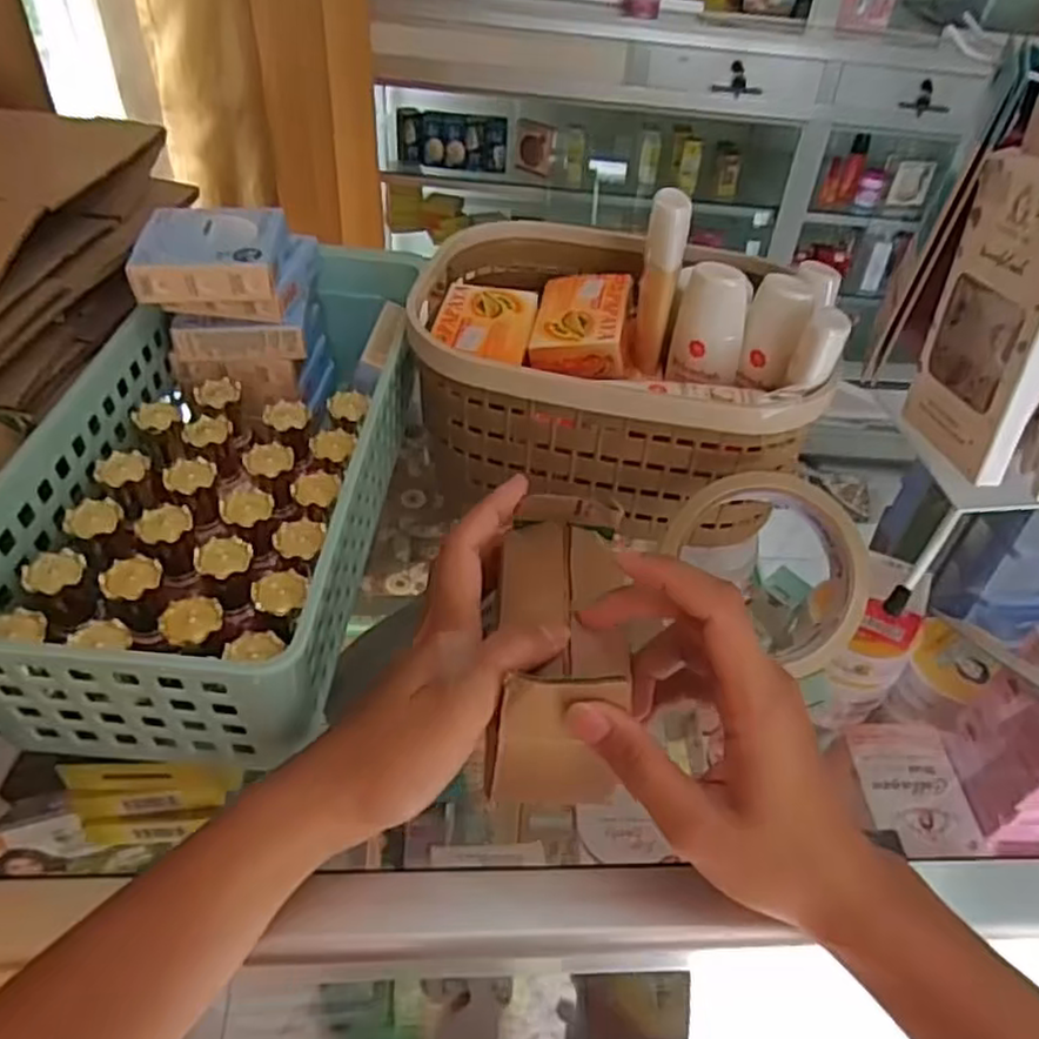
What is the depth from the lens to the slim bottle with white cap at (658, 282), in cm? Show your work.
Edges: (675, 187), (641, 376)
True size across the view ≈ 10.2 cm
Apparent size = √((675 - 641)² + (376 - 187)²) = 192 px
Focal length ≈ 800 px
Depth = focal length × true size / apparent size = 800 × 10.2 / 192 = 42.5 cm
